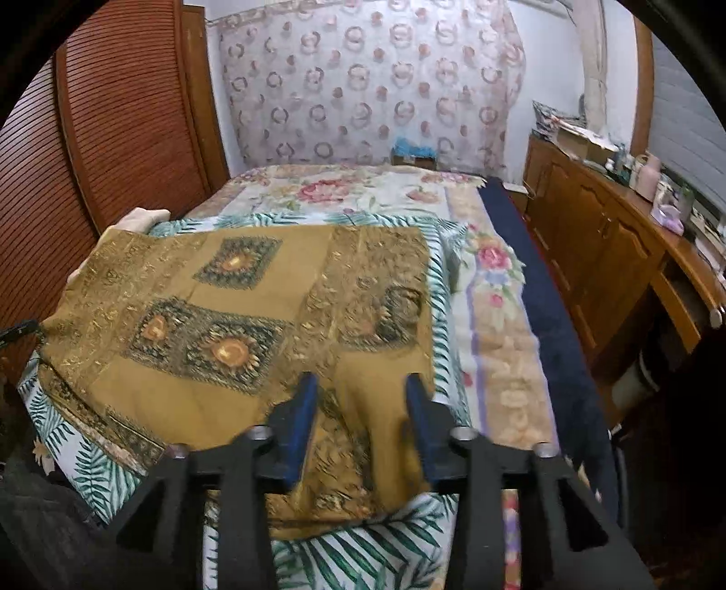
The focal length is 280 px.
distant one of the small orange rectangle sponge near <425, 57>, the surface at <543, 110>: not visible
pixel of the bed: <495, 345>
